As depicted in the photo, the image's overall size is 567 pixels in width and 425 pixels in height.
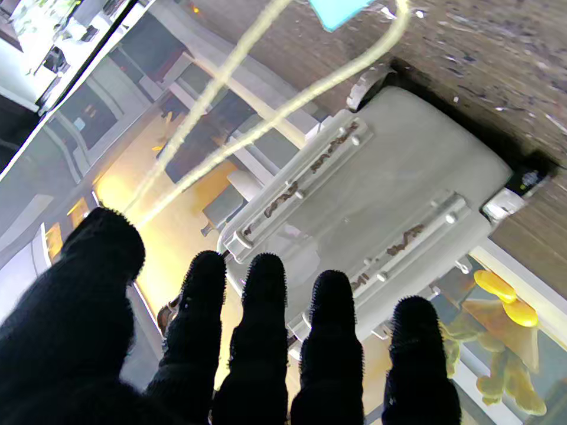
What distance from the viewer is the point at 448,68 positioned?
0.30m

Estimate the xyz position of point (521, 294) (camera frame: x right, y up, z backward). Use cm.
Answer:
(30.2, -10.5, -43.3)

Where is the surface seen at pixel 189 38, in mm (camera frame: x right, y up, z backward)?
(-279, 512, -954)

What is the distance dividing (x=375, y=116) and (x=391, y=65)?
67 millimetres

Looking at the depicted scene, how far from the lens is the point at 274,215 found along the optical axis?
328 mm

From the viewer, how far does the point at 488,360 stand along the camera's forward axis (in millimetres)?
426

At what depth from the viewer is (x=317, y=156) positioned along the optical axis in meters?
0.34

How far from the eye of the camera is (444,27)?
0.878ft

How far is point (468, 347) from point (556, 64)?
1.180 ft

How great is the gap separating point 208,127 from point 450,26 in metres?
0.64

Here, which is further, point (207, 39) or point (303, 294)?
point (207, 39)

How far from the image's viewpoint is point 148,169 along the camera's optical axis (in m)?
0.83

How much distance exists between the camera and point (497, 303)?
0.45 m

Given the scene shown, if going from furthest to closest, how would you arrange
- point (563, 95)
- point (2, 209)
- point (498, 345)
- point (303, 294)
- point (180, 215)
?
point (2, 209), point (180, 215), point (498, 345), point (303, 294), point (563, 95)

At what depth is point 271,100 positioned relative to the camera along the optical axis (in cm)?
76.4

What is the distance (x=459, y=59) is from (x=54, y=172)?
1.09m

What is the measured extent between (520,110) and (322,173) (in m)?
0.16

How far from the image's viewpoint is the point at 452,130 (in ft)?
1.03

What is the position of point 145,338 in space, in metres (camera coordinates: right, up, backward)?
(-0.277, -0.253, -0.613)

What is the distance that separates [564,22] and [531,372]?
0.40m

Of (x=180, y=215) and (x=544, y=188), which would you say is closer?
(x=544, y=188)

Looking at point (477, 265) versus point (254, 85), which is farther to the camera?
point (254, 85)

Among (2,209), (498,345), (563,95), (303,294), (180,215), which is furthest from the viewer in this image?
(2,209)
